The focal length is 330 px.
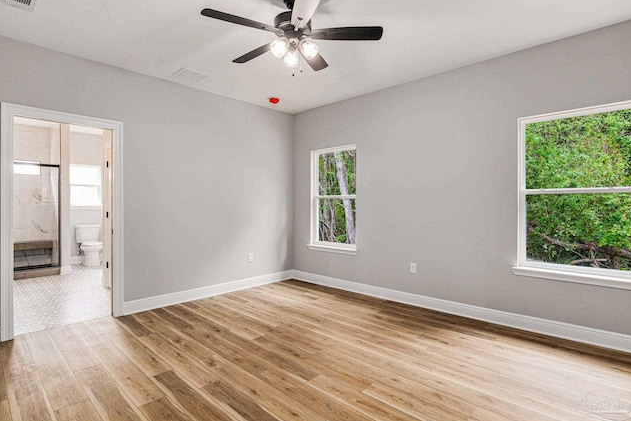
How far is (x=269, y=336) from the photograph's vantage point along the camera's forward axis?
122 inches

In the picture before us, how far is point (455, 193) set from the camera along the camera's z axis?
371cm

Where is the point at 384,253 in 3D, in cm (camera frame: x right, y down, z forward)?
(90, 56, 434)

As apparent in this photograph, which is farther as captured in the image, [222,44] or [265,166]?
[265,166]

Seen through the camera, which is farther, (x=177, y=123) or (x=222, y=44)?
(x=177, y=123)

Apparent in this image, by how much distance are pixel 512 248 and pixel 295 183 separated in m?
3.31

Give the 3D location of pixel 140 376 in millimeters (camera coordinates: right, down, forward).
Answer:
(-1252, 1187, 2386)

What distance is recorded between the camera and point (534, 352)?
2.75 meters

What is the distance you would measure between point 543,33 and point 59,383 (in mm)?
4699

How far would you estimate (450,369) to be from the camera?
8.15 ft

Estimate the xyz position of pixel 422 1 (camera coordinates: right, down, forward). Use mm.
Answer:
(792, -1548, 2461)

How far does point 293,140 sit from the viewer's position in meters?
5.56

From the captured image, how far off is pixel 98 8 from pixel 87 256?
5.45 meters

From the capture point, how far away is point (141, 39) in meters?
3.04

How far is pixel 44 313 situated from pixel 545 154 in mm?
5538

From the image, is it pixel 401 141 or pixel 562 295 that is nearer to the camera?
pixel 562 295

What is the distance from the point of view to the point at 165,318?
3607mm

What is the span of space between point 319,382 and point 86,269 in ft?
19.4

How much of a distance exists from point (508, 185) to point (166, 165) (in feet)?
12.6

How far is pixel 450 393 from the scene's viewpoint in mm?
2168

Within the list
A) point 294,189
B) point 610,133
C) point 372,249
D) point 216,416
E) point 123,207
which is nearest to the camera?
point 216,416

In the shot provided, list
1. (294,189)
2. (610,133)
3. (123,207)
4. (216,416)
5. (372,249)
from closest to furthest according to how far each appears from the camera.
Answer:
(216,416), (610,133), (123,207), (372,249), (294,189)

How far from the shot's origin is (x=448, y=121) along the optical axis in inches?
148
